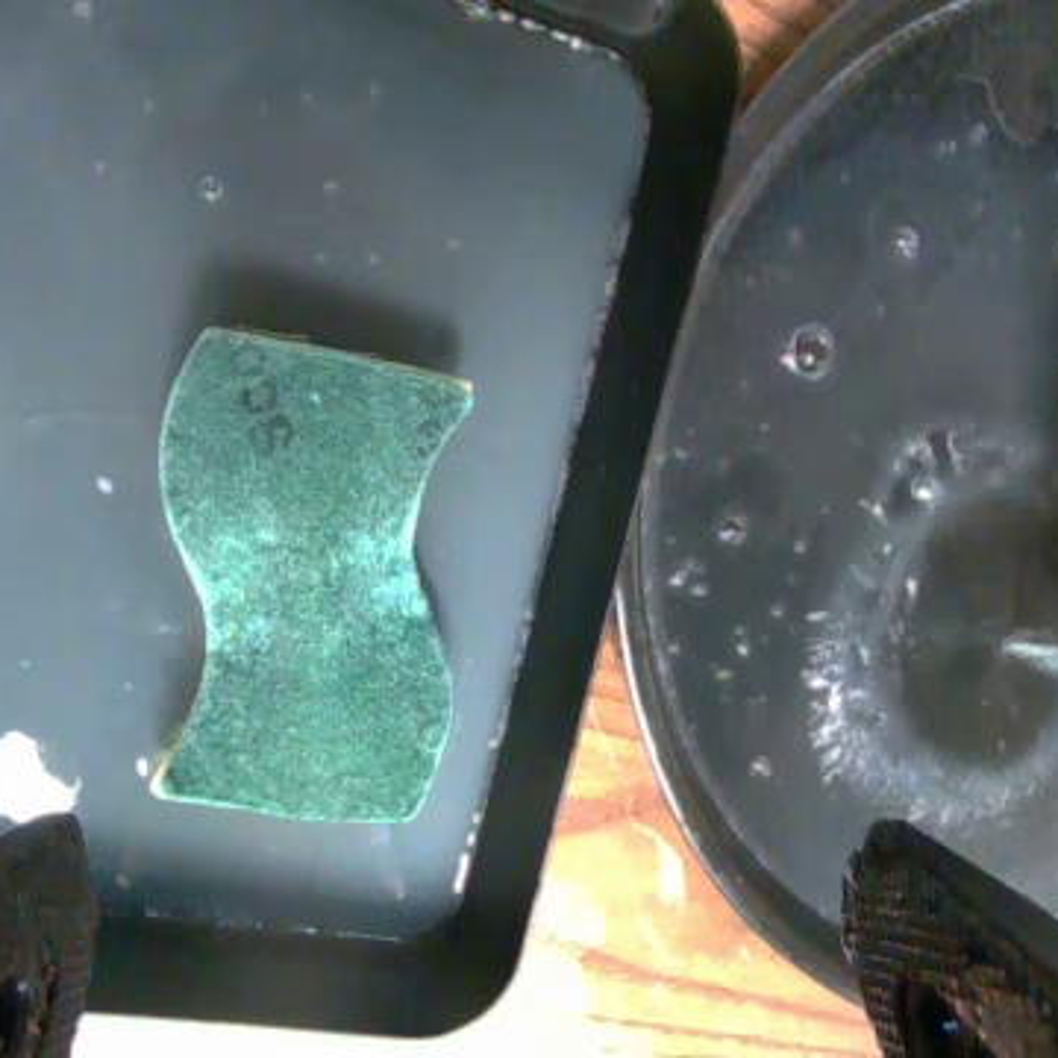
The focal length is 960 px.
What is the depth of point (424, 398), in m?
0.234
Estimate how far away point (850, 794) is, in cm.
30.5
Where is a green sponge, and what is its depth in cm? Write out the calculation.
Position in the image: (310, 427)
Edges: (293, 815), (320, 348)
Span in the image = √((320 − 293)² + (815 − 348)²) = 468 px
True span ≈ 11.6 cm
Distance = focal length × true span ÷ span in the image = 960 × 11.6 ÷ 468 = 23.8 cm
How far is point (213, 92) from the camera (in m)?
0.233
